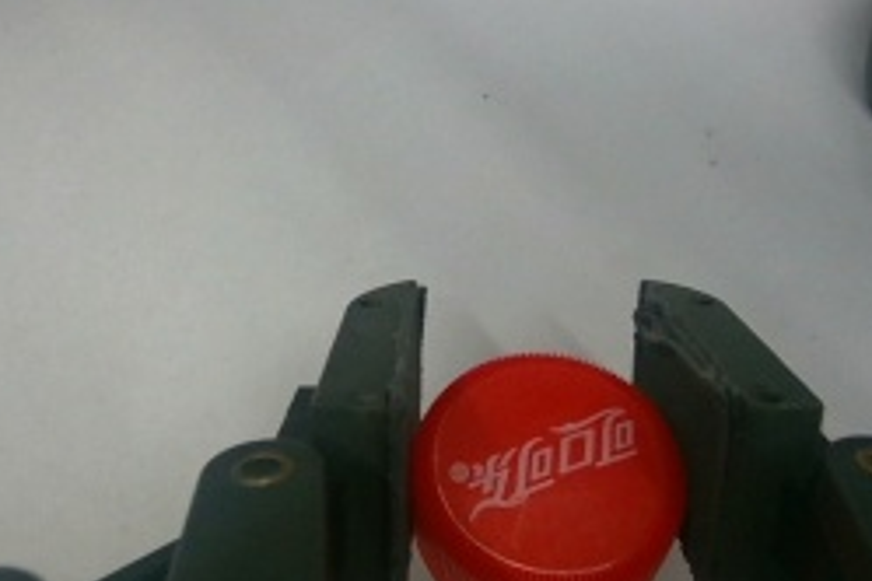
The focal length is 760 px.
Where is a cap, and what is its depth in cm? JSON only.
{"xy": [544, 488], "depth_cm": 7.9}
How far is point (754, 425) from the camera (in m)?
0.071
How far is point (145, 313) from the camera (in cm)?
12.8
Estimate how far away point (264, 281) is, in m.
0.128
